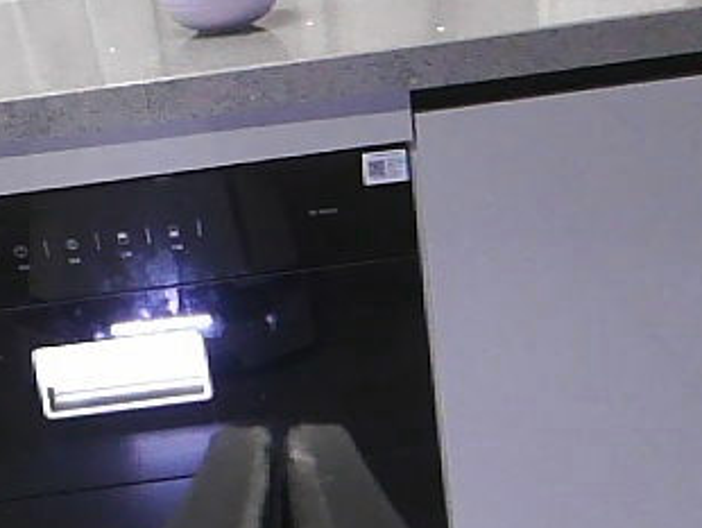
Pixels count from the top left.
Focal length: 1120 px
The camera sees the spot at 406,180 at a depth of 40.3 inches.
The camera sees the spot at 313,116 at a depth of 39.0 inches.
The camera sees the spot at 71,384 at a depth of 42.5 inches.
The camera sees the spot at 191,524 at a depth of 3.7 inches.
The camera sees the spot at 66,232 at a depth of 40.1 inches.
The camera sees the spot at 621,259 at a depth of 41.7 inches.
